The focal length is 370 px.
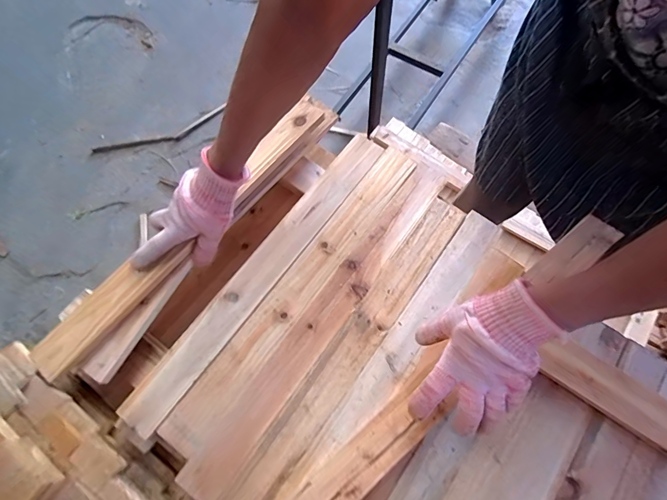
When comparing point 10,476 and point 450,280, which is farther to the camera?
point 450,280

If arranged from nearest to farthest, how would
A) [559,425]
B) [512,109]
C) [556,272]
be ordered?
[559,425] → [556,272] → [512,109]

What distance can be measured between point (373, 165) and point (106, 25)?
8.371ft

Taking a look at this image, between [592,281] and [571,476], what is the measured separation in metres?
0.26

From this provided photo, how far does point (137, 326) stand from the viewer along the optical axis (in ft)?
1.57

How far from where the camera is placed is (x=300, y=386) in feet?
1.52

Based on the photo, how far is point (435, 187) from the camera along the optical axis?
55.6 cm

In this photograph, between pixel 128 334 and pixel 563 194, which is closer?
pixel 128 334

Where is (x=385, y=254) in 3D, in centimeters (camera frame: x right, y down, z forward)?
(7.2, 0.7, 52.2)

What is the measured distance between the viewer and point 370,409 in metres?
0.45

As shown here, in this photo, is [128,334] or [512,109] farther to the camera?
[512,109]

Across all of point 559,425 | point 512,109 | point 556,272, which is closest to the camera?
point 559,425

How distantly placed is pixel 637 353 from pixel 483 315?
0.27m

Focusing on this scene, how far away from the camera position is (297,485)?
42.5 centimetres

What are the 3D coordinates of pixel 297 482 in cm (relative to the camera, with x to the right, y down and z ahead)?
(-4.1, 26.6, 42.7)

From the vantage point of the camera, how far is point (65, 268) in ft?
5.84

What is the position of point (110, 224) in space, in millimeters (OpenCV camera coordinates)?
(-1114, -126, 1865)

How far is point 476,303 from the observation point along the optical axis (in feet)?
1.29

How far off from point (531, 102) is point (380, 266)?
306 millimetres

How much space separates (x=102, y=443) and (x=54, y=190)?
1.96m

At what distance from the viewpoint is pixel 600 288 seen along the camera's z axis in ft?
1.07

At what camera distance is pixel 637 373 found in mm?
470

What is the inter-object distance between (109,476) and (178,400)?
0.316 feet
